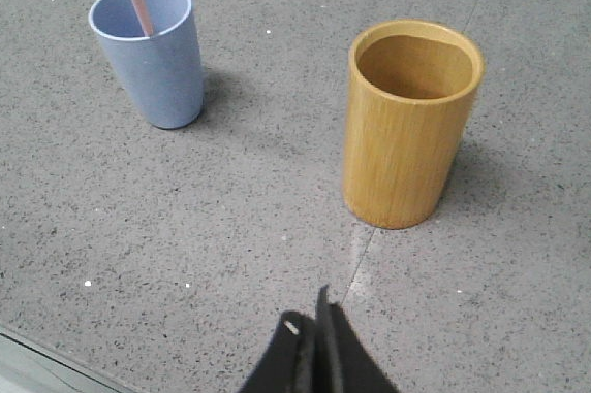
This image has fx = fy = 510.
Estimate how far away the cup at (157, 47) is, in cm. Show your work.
True span ≈ 7.5 cm
Opposite edges: (112, 70), (195, 29)
Span in the image = √((195 - 112)² + (70 - 29)²) = 93 px
Distance = focal length × true span / span in the image = 510 × 7.5 / 93 = 41.1 cm
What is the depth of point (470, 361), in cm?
33.5
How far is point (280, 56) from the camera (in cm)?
52.4
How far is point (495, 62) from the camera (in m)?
0.510
